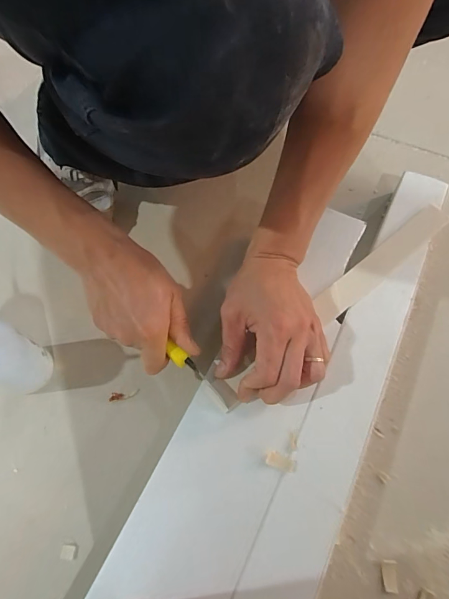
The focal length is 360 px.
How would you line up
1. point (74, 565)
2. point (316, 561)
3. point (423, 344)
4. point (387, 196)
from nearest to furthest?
point (316, 561), point (74, 565), point (423, 344), point (387, 196)

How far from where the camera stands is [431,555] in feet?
1.024

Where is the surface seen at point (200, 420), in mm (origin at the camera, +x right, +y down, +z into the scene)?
(-22, 114, 340)

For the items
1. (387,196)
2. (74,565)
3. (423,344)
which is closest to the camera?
(74,565)

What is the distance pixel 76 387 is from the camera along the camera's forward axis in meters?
0.400

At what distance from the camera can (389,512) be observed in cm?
32.8

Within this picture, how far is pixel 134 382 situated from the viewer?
39.7cm

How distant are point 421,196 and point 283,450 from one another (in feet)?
1.132

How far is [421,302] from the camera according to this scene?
41.8 centimetres

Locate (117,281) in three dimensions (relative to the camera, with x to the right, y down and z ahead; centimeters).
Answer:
(-9.5, -1.6, 32.5)

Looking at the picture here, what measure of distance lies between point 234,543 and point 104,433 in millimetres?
169

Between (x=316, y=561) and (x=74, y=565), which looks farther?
(x=74, y=565)

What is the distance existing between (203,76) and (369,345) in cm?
29.2

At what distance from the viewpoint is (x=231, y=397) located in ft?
1.119

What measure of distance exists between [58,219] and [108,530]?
28.5 centimetres

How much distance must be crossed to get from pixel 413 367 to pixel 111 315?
1.050 ft

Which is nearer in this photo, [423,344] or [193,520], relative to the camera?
[193,520]

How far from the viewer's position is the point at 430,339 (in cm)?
40.1

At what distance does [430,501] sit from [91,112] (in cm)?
41.0

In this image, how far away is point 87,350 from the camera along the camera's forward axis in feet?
1.369

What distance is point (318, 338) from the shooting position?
1.085ft

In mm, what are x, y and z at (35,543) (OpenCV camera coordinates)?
(-173, 223, 334)

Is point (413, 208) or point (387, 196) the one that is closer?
point (413, 208)
